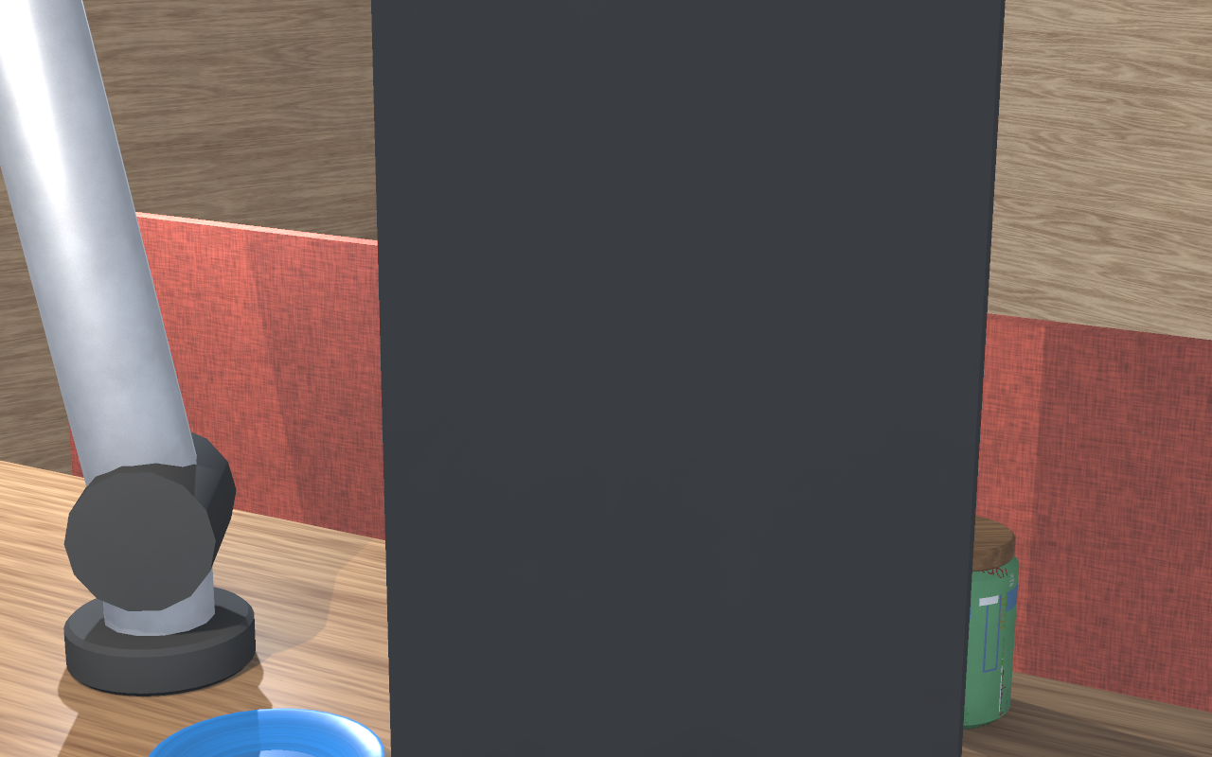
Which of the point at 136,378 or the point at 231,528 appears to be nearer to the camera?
the point at 136,378

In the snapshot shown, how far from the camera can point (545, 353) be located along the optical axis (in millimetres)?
899

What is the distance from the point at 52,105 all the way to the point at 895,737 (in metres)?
0.691

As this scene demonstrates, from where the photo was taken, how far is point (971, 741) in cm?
127.9

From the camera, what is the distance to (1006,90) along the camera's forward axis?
4419 millimetres

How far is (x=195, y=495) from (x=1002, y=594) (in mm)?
548

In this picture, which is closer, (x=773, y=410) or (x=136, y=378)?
(x=773, y=410)

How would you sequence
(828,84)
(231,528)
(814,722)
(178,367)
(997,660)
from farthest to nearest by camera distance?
(178,367) → (231,528) → (997,660) → (814,722) → (828,84)

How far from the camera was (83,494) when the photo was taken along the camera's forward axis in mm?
1309

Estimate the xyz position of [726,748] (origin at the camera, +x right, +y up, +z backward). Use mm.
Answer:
(59, -183, -949)

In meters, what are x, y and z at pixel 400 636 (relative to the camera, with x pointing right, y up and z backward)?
(-0.100, -0.125, -0.937)

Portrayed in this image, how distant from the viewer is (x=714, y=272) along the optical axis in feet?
2.910

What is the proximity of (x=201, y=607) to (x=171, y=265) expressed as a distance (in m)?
0.666

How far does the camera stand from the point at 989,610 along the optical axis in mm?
1270

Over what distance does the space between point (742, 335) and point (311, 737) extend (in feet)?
1.678

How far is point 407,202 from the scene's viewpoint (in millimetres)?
882

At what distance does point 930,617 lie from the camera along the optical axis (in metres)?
0.929

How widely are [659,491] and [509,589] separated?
0.088 meters

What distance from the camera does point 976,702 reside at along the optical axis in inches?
50.61

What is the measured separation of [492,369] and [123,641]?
22.07 inches

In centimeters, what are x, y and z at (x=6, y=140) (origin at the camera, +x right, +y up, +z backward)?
(-39.5, 15.7, -126.9)

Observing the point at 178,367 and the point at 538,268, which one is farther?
the point at 178,367

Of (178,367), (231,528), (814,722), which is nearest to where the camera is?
(814,722)
